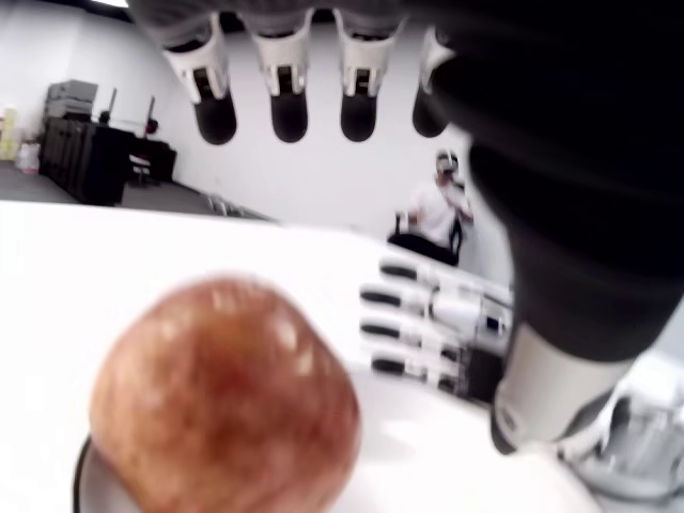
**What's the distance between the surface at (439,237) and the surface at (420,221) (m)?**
~0.23 meters

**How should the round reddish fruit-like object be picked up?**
Close the fingers gently around its sides so it doesn't get bruised or roll away.

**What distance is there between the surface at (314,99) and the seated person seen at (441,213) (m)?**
~2.17 meters

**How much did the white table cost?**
I can't tell what the table cost from a photo.

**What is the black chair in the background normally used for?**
Sitting on

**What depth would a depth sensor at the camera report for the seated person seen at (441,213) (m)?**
~3.92 meters

